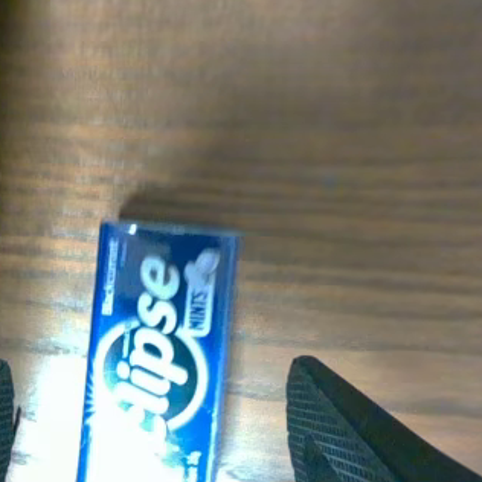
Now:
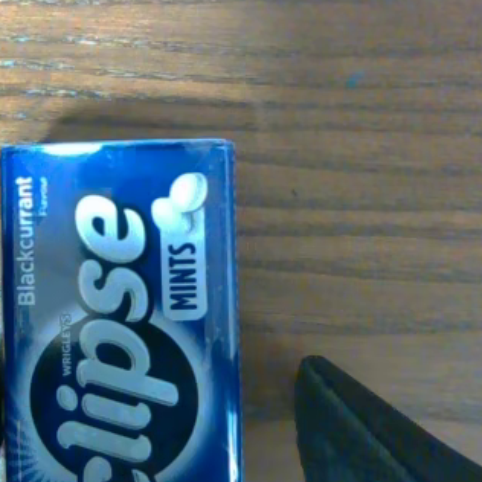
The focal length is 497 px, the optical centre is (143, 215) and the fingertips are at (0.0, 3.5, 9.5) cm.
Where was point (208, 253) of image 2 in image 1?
[214, 299]
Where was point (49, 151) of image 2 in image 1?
[129, 228]
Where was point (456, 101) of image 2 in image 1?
[397, 197]
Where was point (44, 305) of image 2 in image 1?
[117, 316]
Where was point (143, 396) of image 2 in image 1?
[166, 376]
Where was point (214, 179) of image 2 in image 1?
[223, 256]
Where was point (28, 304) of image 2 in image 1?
[107, 314]
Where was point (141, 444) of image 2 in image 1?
[162, 402]
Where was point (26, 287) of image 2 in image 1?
[107, 305]
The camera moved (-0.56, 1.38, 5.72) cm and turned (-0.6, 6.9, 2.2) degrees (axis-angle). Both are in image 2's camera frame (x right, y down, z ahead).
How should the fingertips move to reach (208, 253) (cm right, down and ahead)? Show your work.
Same point in image 1: (214, 299)
Lens distortion: small
Without the rotation = (214, 299) rotated by (0.6, -6.9, -2.2) degrees = (157, 291)
Shift in x = 157 - 208 = -51 px
Pixels from centre = 157 - 143 = 14 px
Depth = (focal length * move right - pixels from centre * move ahead) / shift = (497 * (-0.56) - 14 * 5.72) / (-51) = (-278.32 - 80.08) / (-51) = -358.4 / (-51) = 7.0 cm
Right of the camera = (x - centre x) * depth / focal length = (208 - 143) * 7.0 / 497 = 0.9 cm
Down from the camera = (y - centre y) * depth / focal length = (253 - 215) * 7.0 / 497 = 0.5 cm
From the fingertips = (right, down, depth) - fingertips = (0.9, 0.5, 7.0) - (0.0, 3.5, 9.5) = (0.9, -3.0, -2.5) cm
Between the fingers? no
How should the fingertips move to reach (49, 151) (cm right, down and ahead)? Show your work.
Same point in image 1: (129, 228)
Lens distortion: small
Without the rotation = (129, 228) rotated by (0.6, -6.9, -2.2) degrees = (69, 225)
Shift in y = 225 - 151 = 74 px
Pixels from centre = 225 - 215 = 10 px
Depth = (focal length * move down - pixels from centre * move ahead) / shift = (497 * 1.38 - 10 * 5.72) / 74 = (685.86 - 57.2) / 74 = 628.66 / 74 = 8.5 cm
Right of the camera = (x - centre x) * depth / focal length = (49 - 143) * 8.5 / 497 = -1.6 cm
Down from the camera = (y - centre y) * depth / focal length = (151 - 215) * 8.5 / 497 = -1.1 cm
From the fingertips = (right, down, depth) - fingertips = (-1.6, -1.1, 8.5) - (0.0, 3.5, 9.5) = (-1.6, -4.6, -1.0) cm
Between the fingers? no
